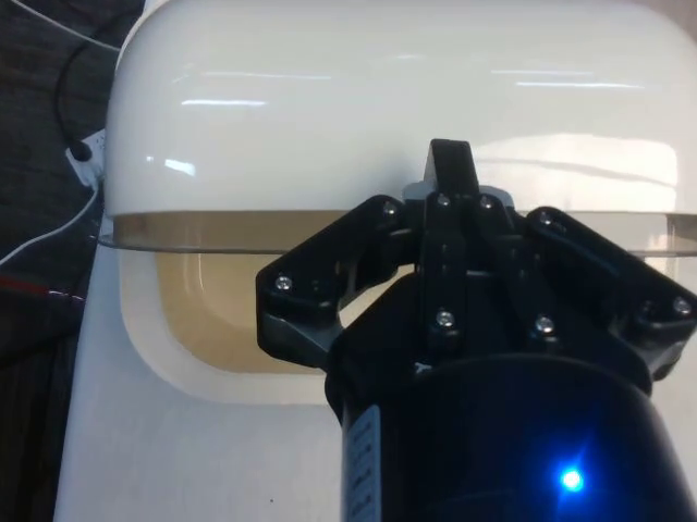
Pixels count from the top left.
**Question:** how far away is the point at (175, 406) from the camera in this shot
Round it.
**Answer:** 56 cm

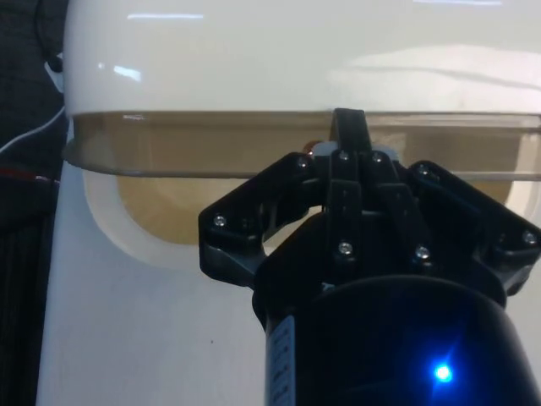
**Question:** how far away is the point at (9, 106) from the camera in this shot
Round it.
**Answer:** 132 cm

